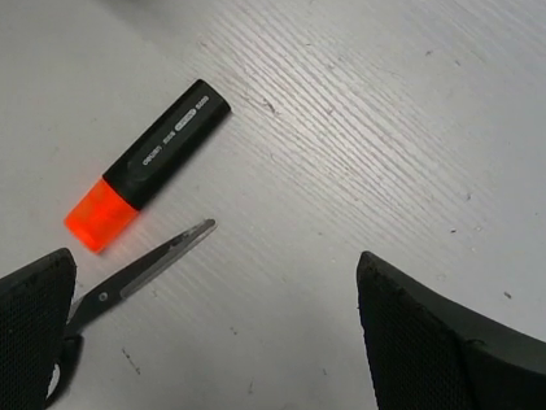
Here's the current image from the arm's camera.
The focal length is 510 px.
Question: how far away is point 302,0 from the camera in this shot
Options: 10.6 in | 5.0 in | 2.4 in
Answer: 10.6 in

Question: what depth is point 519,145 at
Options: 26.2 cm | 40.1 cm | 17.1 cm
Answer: 26.2 cm

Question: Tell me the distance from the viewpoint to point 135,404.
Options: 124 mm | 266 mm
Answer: 266 mm

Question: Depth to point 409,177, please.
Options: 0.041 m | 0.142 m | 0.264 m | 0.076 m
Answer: 0.264 m

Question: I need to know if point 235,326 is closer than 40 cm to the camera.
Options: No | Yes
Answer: Yes

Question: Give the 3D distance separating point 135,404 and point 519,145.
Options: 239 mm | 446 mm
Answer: 239 mm

